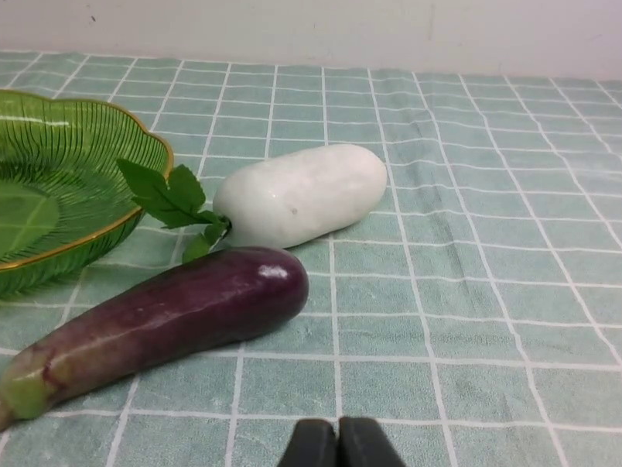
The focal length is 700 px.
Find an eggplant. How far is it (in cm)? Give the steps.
Pixel: (153, 321)
Edge pixels: (118, 295), (146, 370)
Size in pixels = √((146 − 118)² + (370 − 295)²) = 80 px
Actual size ≈ 3.7 cm
Depth = focal length × actual size ÷ size in pixels = 700 × 3.7 ÷ 80 = 32.4 cm
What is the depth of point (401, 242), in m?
0.45
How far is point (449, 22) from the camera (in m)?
0.72
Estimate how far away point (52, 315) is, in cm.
37.0
